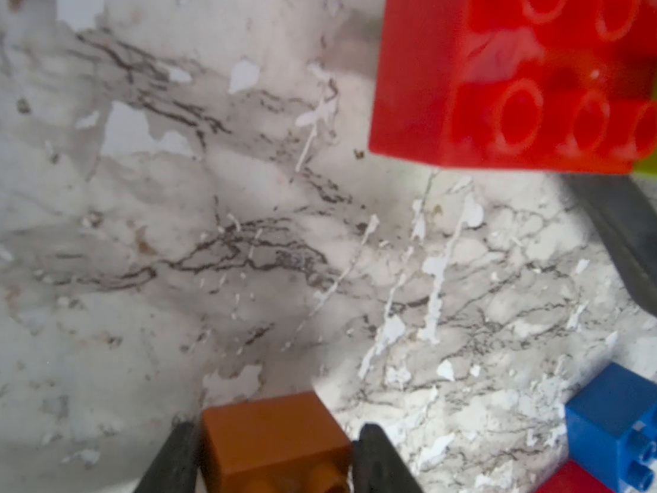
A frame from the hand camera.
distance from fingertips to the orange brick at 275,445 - 0.9 centimeters
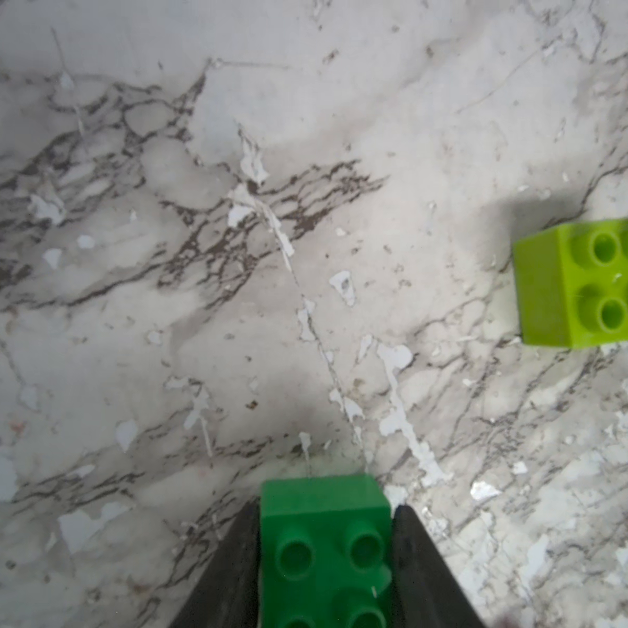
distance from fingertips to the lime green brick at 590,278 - 9.5 centimeters
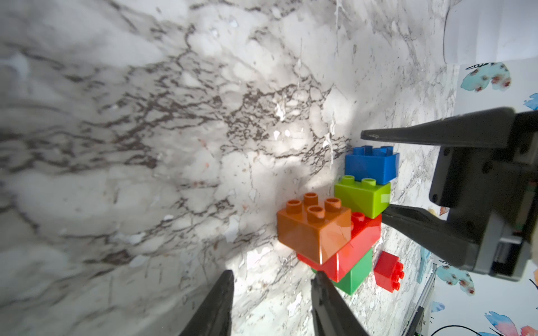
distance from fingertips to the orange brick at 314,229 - 3.2 centimeters
